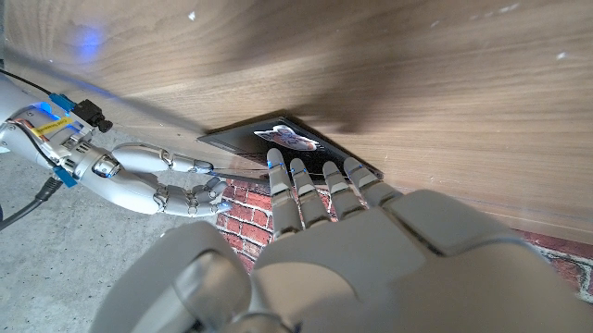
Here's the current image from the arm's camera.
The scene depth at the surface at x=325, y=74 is 13 cm.
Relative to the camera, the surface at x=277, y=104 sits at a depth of 19 cm.
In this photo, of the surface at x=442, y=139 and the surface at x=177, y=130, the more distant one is the surface at x=177, y=130.
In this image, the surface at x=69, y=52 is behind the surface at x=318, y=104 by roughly 4 cm.
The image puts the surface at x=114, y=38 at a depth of 16 cm.
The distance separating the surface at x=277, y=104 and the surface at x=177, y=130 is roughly 36 cm.
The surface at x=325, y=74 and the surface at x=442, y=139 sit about 12 cm from each other.
